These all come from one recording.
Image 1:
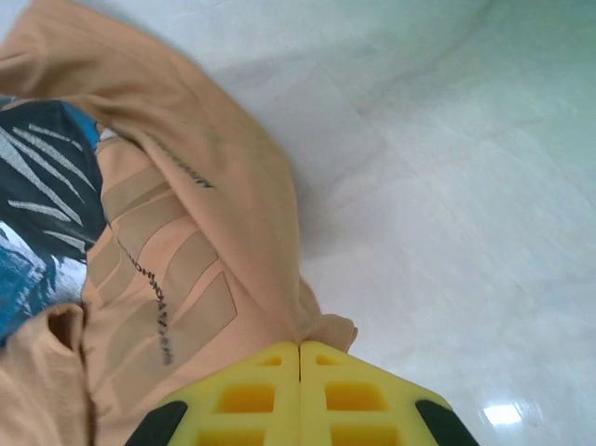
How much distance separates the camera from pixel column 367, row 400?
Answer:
approx. 7.1 cm
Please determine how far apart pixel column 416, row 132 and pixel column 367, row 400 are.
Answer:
approx. 16.8 cm
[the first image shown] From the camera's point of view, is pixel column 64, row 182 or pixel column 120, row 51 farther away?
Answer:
pixel column 120, row 51
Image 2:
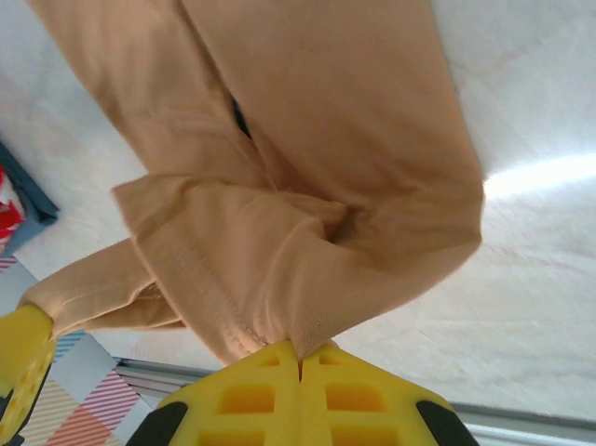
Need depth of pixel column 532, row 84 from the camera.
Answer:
approx. 14.5 cm
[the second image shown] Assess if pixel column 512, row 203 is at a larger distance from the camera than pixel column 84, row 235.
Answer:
no
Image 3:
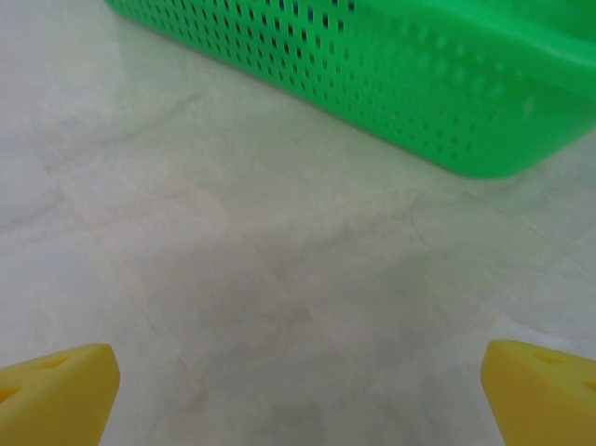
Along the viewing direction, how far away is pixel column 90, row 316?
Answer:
approx. 15.6 cm
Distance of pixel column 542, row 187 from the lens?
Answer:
approx. 19.8 cm
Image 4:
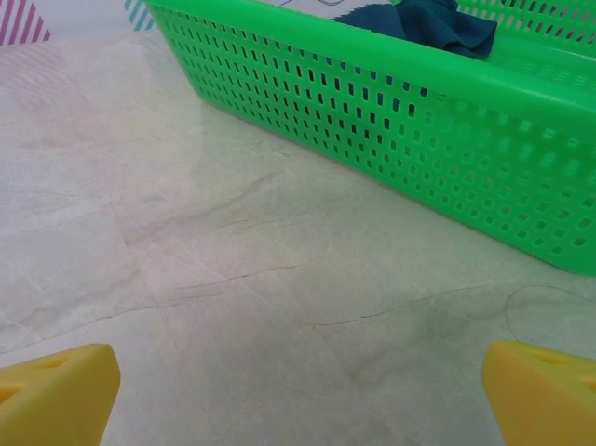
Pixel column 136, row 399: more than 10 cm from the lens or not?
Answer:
yes
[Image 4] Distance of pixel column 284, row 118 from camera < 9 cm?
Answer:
no
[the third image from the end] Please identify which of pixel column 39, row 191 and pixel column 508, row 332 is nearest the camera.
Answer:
pixel column 508, row 332
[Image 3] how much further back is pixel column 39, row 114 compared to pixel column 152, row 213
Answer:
approx. 3.0 cm
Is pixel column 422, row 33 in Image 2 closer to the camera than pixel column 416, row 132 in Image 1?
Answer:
yes
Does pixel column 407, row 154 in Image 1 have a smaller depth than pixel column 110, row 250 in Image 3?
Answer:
no
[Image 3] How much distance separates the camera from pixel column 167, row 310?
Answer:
approx. 15.9 cm
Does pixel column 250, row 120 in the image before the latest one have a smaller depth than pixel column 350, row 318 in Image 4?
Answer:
no
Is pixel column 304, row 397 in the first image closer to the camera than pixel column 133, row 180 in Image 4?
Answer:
yes
